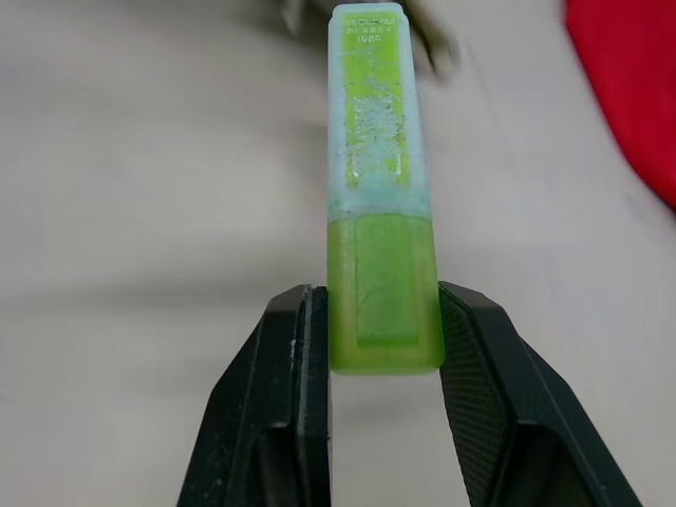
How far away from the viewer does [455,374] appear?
0.079m

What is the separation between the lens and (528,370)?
64 mm

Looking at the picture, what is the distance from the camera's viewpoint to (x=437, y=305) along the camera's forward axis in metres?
0.088

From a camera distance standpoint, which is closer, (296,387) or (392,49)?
(296,387)

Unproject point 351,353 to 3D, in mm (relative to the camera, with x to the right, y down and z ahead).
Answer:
(4, 20, 83)

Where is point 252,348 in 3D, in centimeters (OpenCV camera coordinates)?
(-1.4, 1.6, 7.2)

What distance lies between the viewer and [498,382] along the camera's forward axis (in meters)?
0.062

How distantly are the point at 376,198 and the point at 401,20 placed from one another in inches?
2.37

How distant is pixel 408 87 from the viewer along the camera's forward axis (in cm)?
11.0

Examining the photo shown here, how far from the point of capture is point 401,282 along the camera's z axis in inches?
3.45

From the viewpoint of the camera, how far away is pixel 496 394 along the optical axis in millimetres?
61

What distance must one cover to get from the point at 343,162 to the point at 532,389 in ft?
0.208

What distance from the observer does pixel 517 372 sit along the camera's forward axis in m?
0.063

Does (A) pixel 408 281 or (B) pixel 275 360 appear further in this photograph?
(A) pixel 408 281

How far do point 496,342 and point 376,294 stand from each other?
0.027m

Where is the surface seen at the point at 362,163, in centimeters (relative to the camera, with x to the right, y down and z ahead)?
(0.7, -2.2, 10.0)

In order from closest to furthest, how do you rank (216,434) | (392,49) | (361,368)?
(216,434) < (361,368) < (392,49)

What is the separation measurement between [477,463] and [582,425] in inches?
0.71

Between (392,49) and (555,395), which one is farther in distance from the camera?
(392,49)

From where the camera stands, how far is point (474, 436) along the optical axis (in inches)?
2.73

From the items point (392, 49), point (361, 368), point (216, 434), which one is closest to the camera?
point (216, 434)

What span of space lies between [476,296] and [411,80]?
6.2 centimetres

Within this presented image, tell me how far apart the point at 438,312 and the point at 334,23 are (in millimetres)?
88
